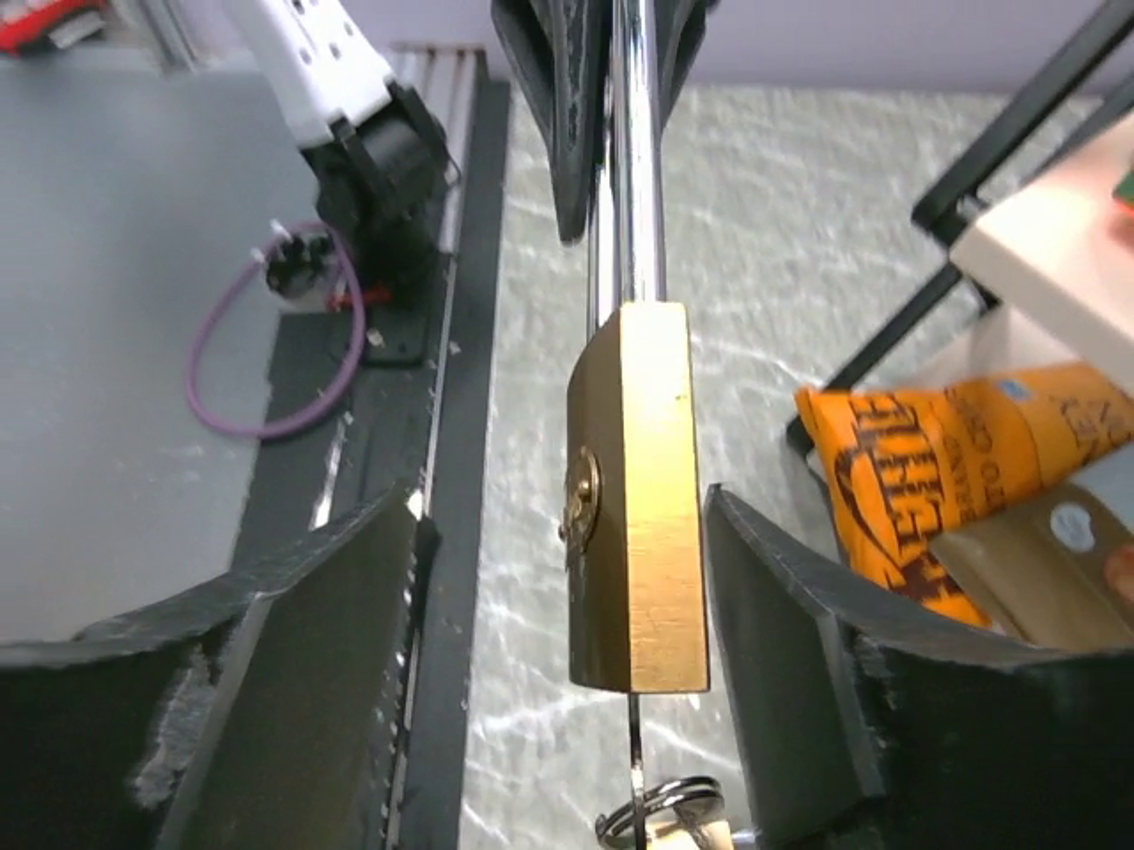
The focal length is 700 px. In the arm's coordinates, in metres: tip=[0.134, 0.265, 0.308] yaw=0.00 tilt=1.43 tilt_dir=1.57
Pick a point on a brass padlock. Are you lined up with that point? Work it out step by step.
Brass padlock: at (642, 496)
Going straight down, the gripper lands at: (555, 507)
Gap right in the image ≈ 0.011 m
Gap up in the image ≈ -0.025 m
Image right, in the arm's axes = (cos(yaw), sin(yaw)) = (cos(0.00), sin(0.00)) = (1.000, 0.000)
Image up, in the arm's axes = (-sin(yaw), cos(yaw)) = (0.000, 1.000)
Move = gap right · image right + gap up · image up = 0.011 · (1.000, 0.000) + (-0.025) · (0.000, 1.000) = (0.011, -0.025) m
Goal = tip + move = (0.134, 0.265) + (0.011, -0.025) = (0.145, 0.240) m
Length of the move = √(0.011² + (-0.025)²) = 0.027 m
Lined up (within 0.02 m)? 0.027 ≥ 0.02, so no
